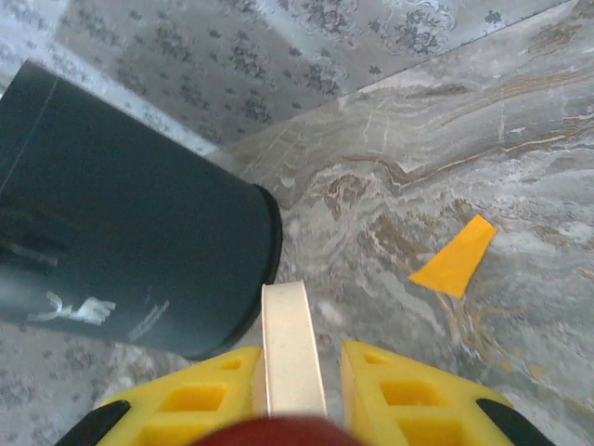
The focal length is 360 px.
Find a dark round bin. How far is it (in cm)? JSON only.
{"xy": [136, 243], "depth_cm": 29.8}
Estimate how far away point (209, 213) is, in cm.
34.9
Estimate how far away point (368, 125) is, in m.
0.378
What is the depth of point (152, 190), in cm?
31.1
